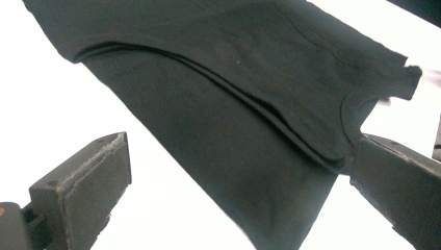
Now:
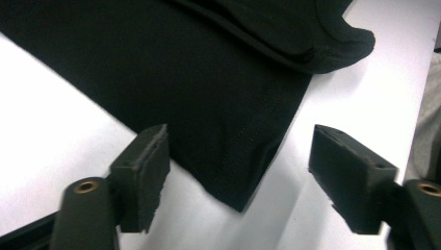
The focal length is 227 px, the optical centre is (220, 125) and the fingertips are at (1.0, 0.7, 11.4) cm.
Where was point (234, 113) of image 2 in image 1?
[281, 194]
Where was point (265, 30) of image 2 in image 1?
[306, 133]
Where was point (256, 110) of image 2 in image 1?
[296, 194]
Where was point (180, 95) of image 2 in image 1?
[241, 171]
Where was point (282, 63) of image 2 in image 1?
[318, 161]
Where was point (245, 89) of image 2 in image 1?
[289, 175]
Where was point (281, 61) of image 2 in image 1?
[318, 160]
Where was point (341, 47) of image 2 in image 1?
[361, 160]
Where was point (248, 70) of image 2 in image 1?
[291, 160]
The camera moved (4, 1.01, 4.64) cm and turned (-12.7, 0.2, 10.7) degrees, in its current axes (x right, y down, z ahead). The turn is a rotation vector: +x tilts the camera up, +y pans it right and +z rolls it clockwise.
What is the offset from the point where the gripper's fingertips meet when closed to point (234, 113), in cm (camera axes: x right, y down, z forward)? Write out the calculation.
Same point in image 1: (281, 194)
Lens distortion: small
With the camera's turn undone = (281, 194) rotated by (12.7, -0.2, -10.7) degrees = (285, 130)
Disparity in x = 285 − 234 = 51 px
Pixels from centre = 285 − 220 = 65 px
Depth = (focal length × move right − pixels from centre × move ahead) ÷ disparity = (227 × 4 − 65 × 4.64) ÷ 51 = (908 − 301.6) ÷ 51 = 606.4 ÷ 51 = 11.9 cm
Right of the camera = (x − centre x) × depth ÷ focal length = (234 − 220) × 11.9 ÷ 227 = 0.7 cm
Down from the camera = (y − centre y) × depth ÷ focal length = (113 − 125) × 11.9 ÷ 227 = -0.6 cm
From the fingertips = (right, down, depth) − fingertips = (0.7, -0.6, 11.9) − (1.0, 0.7, 11.4) = (-0.3, -1.3, 0.5) cm
Between the fingers? maybe
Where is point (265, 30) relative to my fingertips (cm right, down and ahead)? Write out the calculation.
Same point in image 1: (306, 133)
Lens distortion: small
With the camera's turn undone = (306, 133) rotated by (12.7, -0.2, -10.7) degrees = (302, 66)
Disparity in x = 302 − 265 = 37 px
Pixels from centre = 302 − 220 = 82 px
Depth = (focal length × move right − pixels from centre × move ahead) ÷ disparity = (227 × 4 − 82 × 4.64) ÷ 37 = (908 − 380.48) ÷ 37 = 527.52 ÷ 37 = 14.3 cm
Right of the camera = (x − centre x) × depth ÷ focal length = (265 − 220) × 14.3 ÷ 227 = 2.8 cm
Down from the camera = (y − centre y) × depth ÷ focal length = (30 − 125) × 14.3 ÷ 227 = -6.0 cm
From the fingertips = (right, down, depth) − fingertips = (2.8, -6.0, 14.3) − (1.0, 0.7, 11.4) = (1.8, -6.7, 2.9) cm
Between the fingers? no
